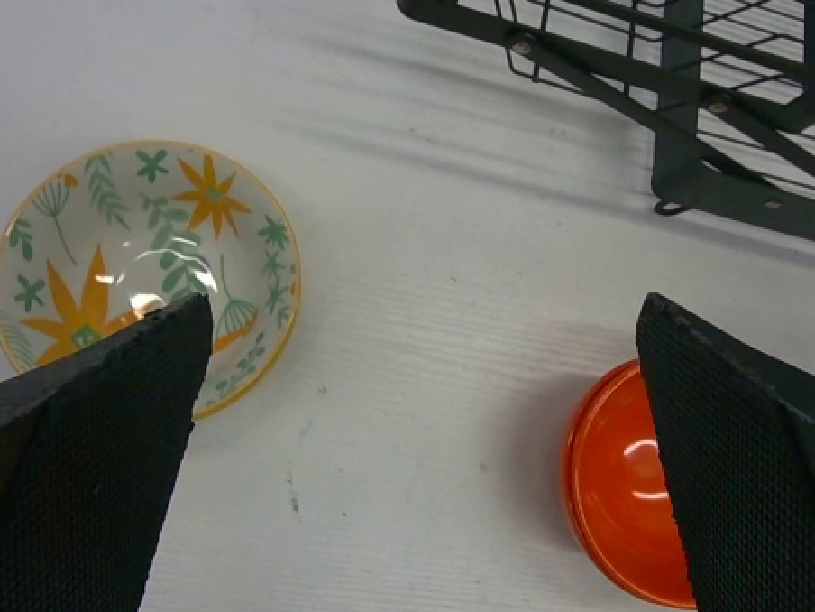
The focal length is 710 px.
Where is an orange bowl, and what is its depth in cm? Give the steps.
Pixel: (617, 504)
Opposite edges: (591, 388), (640, 595)
Size in pixels = sqrt((640 - 591)^2 + (595 - 388)^2) = 213 px
Real size: about 9.5 cm
Distance = focal length * real size / size in pixels = 710 * 9.5 / 213 = 31.7 cm
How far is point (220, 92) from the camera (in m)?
0.39
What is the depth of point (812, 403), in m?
0.09
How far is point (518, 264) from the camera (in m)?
0.40
